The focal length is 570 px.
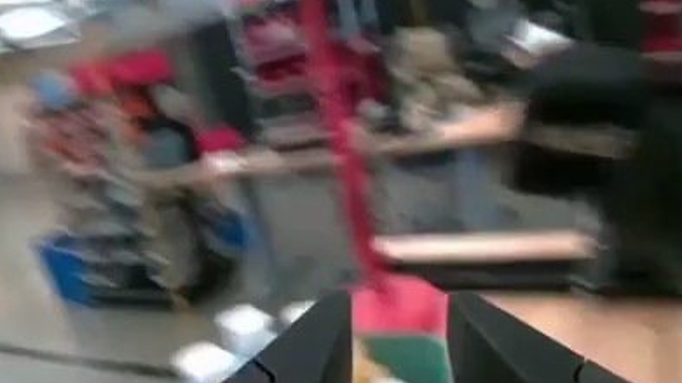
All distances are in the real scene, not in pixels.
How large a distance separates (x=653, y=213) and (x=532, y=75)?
0.205 ft

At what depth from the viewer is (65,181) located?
10.582 feet

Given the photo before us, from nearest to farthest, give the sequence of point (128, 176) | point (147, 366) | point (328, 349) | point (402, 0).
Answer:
point (328, 349)
point (147, 366)
point (128, 176)
point (402, 0)

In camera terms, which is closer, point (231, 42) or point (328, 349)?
point (328, 349)

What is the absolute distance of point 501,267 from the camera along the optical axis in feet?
2.33

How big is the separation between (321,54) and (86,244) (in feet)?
10.15

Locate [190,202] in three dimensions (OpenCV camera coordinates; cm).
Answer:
(-81.0, 6.5, 306.8)

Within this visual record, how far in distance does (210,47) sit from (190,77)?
0.996 ft

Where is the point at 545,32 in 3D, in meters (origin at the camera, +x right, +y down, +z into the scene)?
(1.389, -1.082, 3.868)

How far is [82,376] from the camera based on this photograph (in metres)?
2.54

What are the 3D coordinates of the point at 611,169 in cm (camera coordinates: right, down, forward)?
(9.8, -0.8, 20.2)

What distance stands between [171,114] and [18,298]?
2.04 metres

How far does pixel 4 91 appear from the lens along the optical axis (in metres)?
4.74

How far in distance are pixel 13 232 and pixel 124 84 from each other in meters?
3.16

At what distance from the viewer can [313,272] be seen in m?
3.15

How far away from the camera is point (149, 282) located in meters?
3.16

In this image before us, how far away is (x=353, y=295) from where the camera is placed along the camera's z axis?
69.5 cm

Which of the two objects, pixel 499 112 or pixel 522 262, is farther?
pixel 499 112

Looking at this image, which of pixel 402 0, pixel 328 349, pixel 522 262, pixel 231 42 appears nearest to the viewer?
pixel 328 349

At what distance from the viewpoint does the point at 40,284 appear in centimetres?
396.7

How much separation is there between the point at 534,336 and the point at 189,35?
5175 millimetres

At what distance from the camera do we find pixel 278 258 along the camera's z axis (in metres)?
3.17

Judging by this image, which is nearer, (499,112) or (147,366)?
(499,112)
